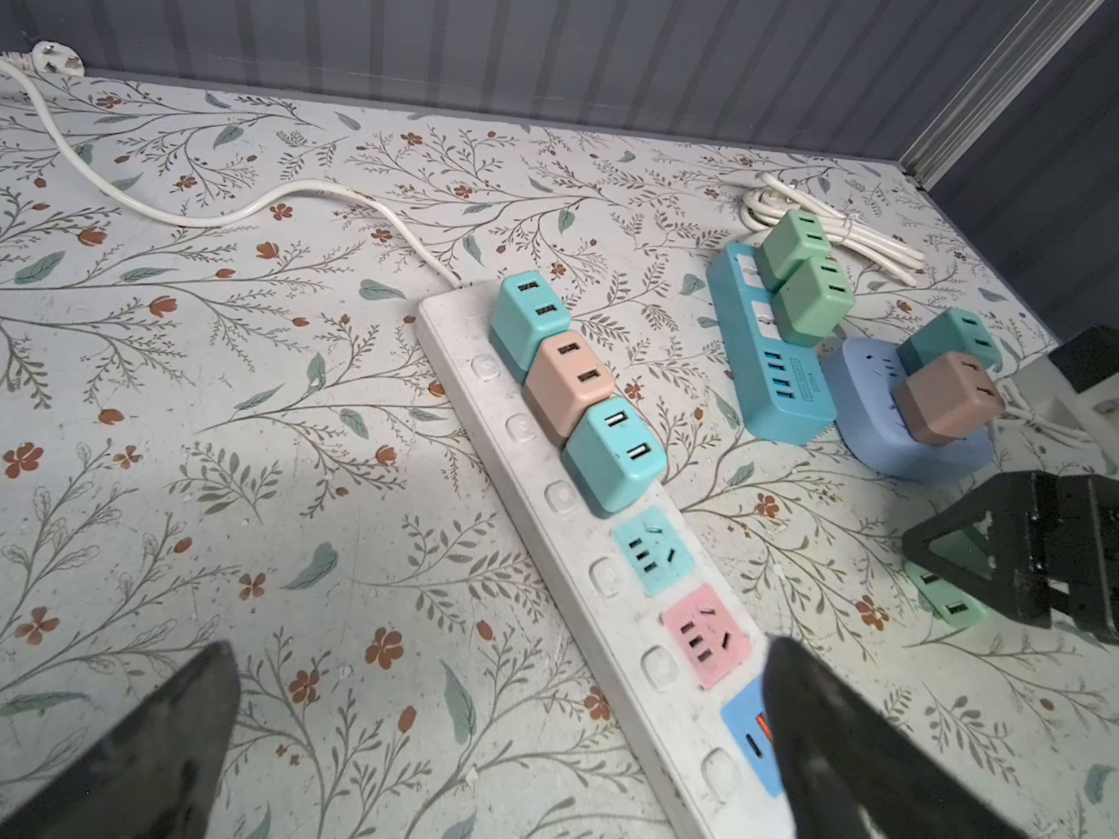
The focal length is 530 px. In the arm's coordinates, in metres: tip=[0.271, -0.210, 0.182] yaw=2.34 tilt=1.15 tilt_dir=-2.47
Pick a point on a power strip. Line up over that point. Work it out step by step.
Power strip: pixel (705, 762)
Where the gripper would land: (412, 763)
Gap right in the image ≈ 0.119 m
Gap up in the image ≈ -0.001 m
Image right, in the arm's axes = (cos(yaw), sin(yaw)) = (cos(2.34), sin(2.34)) = (-0.696, 0.718)
Image up, in the arm's axes = (-sin(yaw), cos(yaw)) = (-0.718, -0.696)
Move = gap right · image right + gap up · image up = 0.119 · (-0.696, 0.718) + (-0.001) · (-0.718, -0.696) = (-0.082, 0.086) m
Goal = tip + move = (0.271, -0.210) + (-0.082, 0.086) = (0.189, -0.124) m
Length of the move = √((-0.082)² + 0.086²) = 0.119 m
Lined up to begin with (within 0.02 m)? 0.119 ≥ 0.02, so no
